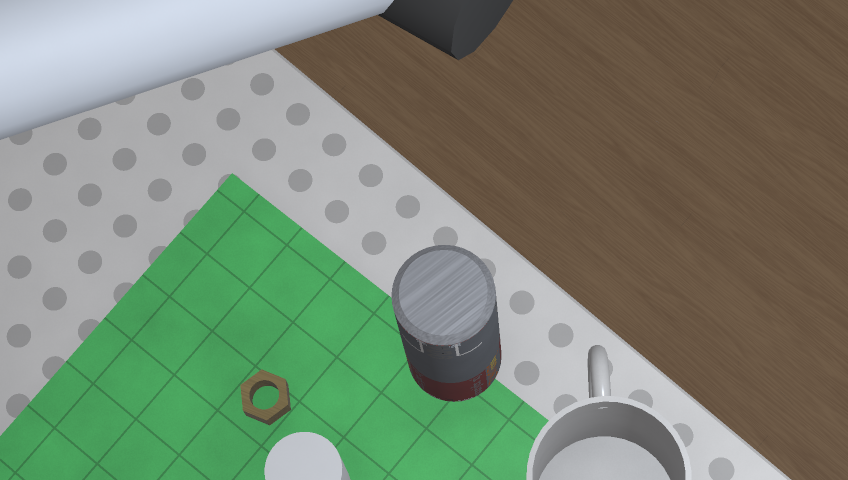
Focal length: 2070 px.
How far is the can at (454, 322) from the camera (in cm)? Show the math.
Real size ≈ 5.0 cm
Edges: (399, 328), (497, 318)
Apparent size = √((497 - 399)² + (328 - 318)²) = 99 px
Depth = focal length × real size / apparent size = 2070 × 5.0 / 99 = 104.5 cm
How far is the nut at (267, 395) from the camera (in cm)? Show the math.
Real size ≈ 2.9 cm
Edges: (245, 412), (286, 381)
Apparent size = √((286 - 245)² + (412 - 381)²) = 51 px
Depth = focal length × real size / apparent size = 2070 × 2.9 / 51 = 117.7 cm
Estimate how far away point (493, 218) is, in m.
2.022
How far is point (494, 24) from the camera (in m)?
1.007
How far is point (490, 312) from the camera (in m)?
1.048
